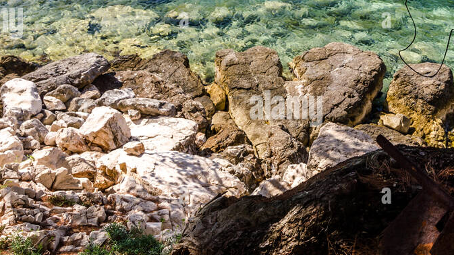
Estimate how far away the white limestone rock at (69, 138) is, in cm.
606.2
